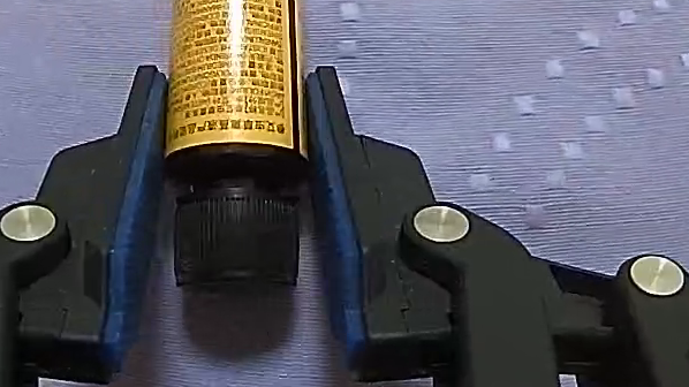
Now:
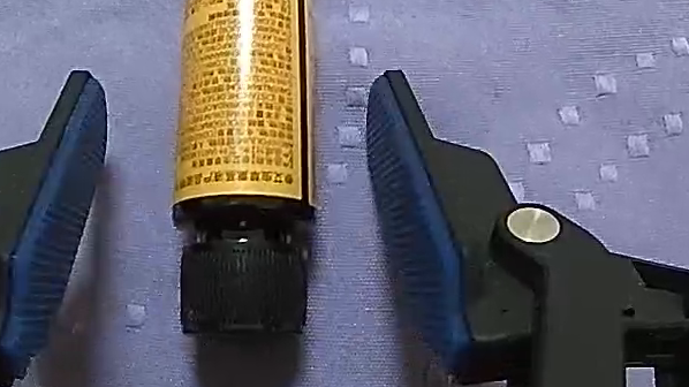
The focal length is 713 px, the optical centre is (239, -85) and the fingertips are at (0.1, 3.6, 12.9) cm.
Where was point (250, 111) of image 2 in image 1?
[242, 62]
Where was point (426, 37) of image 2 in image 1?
out of view
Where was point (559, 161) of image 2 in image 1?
[544, 112]
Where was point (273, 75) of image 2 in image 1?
[264, 28]
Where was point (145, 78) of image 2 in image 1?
[144, 35]
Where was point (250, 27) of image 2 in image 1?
out of view
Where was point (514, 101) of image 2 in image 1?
[501, 55]
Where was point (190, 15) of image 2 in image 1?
out of view
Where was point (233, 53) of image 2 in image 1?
[224, 6]
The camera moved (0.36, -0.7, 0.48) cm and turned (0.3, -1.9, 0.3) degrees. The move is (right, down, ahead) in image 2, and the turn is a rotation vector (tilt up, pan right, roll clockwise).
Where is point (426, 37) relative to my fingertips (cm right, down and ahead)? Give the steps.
In image 1: out of view, so can't triangulate
Depth ≈ 13.0 cm
Right of the camera = (x − centre x) × depth / focal length = (426 − 239) × 13.0 / 713 = 3.4 cm
Down from the camera = (y − centre y) × depth / focal length = (37 − (-85)) × 13.0 / 713 = 2.2 cm
From the fingertips = (right, down, depth) − fingertips = (3.4, 2.2, 13.0) − (0.1, 3.6, 12.9) = (3.3, -1.4, 0.1) cm
Would the fingertips close on that exact spot? maybe
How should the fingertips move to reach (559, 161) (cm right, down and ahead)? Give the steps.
In image 1: (544, 112)
Lens distortion: too large to triangulate
Depth ≈ 10.9 cm
Right of the camera ≈ 5.5 cm
Down from the camera ≈ 4.3 cm
From the fingertips = (right, down, depth) − fingertips = (5.5, 4.3, 10.9) − (0.1, 3.6, 12.9) = (5.4, 0.7, -2.0) cm
Would the fingertips close on that exact spot? no
